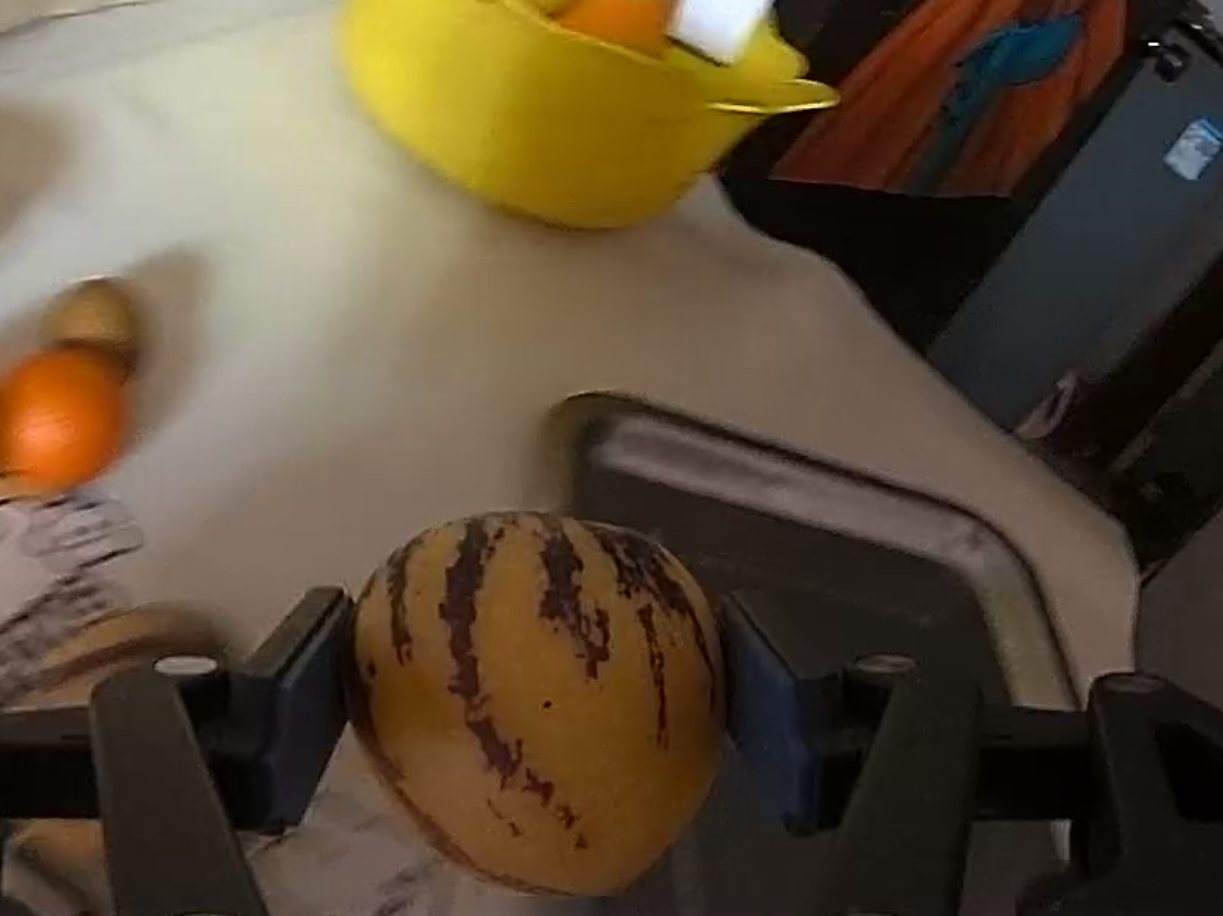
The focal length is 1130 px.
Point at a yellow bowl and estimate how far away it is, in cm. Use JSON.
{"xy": [571, 128], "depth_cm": 40.5}
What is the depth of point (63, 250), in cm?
31.6
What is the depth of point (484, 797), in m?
0.118
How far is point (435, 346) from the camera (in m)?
0.371
